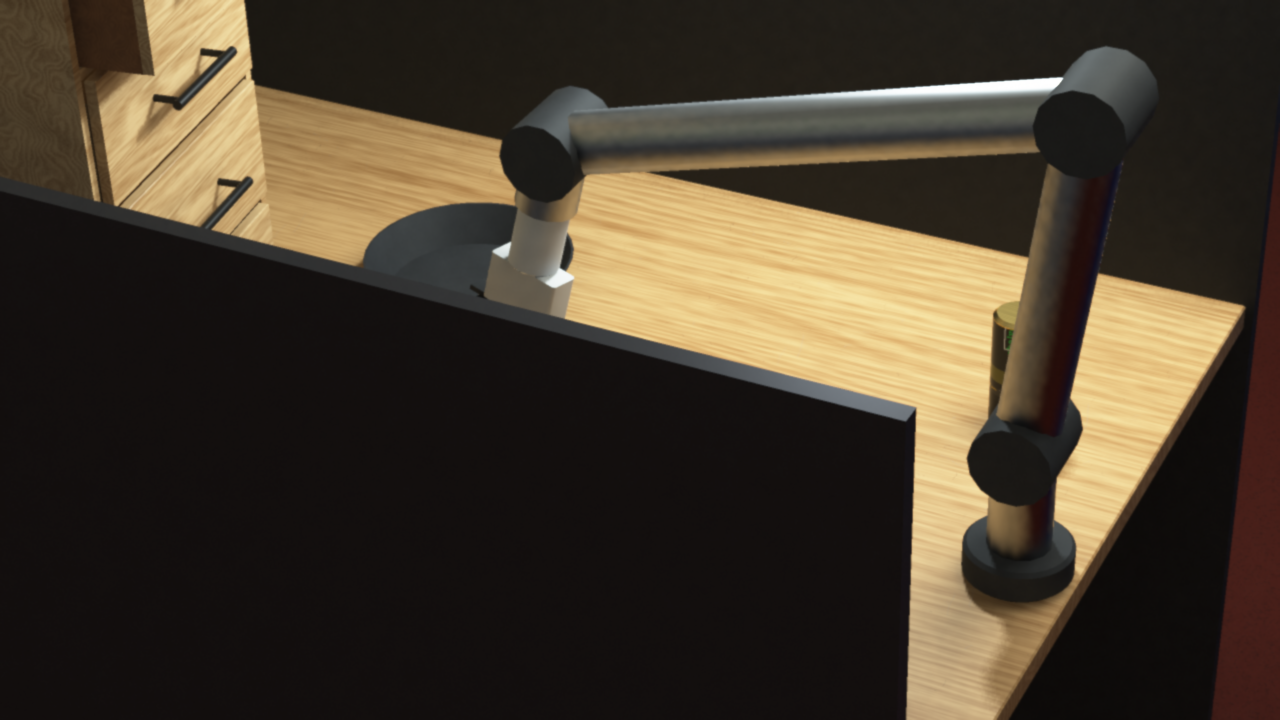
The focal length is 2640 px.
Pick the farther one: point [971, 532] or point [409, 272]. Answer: point [409, 272]
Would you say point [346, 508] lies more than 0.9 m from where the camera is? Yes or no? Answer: Yes
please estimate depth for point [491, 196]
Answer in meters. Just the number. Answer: 3.20
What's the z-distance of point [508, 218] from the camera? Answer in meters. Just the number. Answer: 3.09
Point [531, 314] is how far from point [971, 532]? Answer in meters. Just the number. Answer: 0.68
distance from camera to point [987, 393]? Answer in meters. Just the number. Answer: 2.81
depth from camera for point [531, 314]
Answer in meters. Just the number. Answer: 2.04
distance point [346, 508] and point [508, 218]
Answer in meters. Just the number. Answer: 0.91
